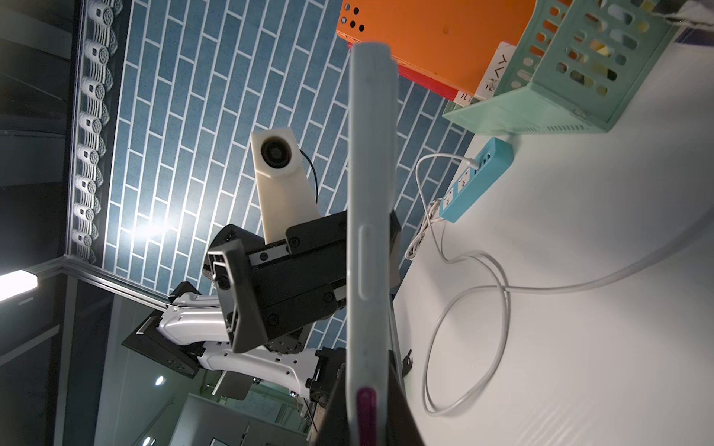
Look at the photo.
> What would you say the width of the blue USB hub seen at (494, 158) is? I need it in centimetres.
My estimate is 4.6 centimetres.
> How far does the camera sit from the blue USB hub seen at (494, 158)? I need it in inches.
Estimated at 14.6 inches.
